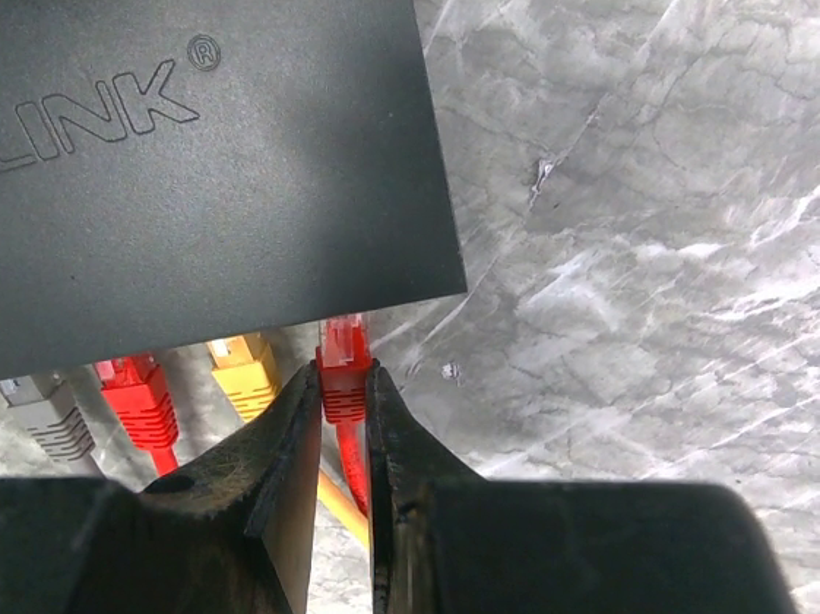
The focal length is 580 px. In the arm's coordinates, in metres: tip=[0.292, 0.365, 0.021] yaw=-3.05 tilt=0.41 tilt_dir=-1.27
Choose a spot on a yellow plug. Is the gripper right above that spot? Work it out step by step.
Yellow plug: pixel (246, 376)
Spot straight below the gripper: (342, 379)
Error right in the picture ≈ -0.024 m
Error up in the picture ≈ 0.003 m
Picture right, in the arm's axes = (cos(yaw), sin(yaw)) = (cos(-3.05), sin(-3.05)) = (-0.996, -0.091)
Picture up, in the arm's axes = (-sin(yaw), cos(yaw)) = (0.091, -0.996)
Move = error right * picture right + error up * picture up = -0.024 * (-0.996, -0.091) + 0.003 * (0.091, -0.996) = (0.024, -0.001) m
Goal = tip + move = (0.292, 0.365) + (0.024, -0.001) = (0.316, 0.364) m
Distance to move = sqrt(0.024^2 + (-0.001)^2) = 0.024 m
Lined up (within 0.02 m)? 0.024 >= 0.02, so no
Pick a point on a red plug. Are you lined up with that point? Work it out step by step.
Red plug: pixel (136, 391)
Spot straight below the gripper: (342, 379)
Error right in the picture ≈ -0.051 m
Error up in the picture ≈ 0.001 m
Picture right, in the arm's axes = (cos(yaw), sin(yaw)) = (cos(-3.05), sin(-3.05)) = (-0.996, -0.091)
Picture up, in the arm's axes = (-sin(yaw), cos(yaw)) = (0.091, -0.996)
Move = error right * picture right + error up * picture up = -0.051 * (-0.996, -0.091) + 0.001 * (0.091, -0.996) = (0.051, 0.004) m
Goal = tip + move = (0.292, 0.365) + (0.051, 0.004) = (0.343, 0.369) m
Distance to move = sqrt(0.051^2 + 0.004^2) = 0.051 m
Lined up (within 0.02 m)? 0.051 >= 0.02, so no
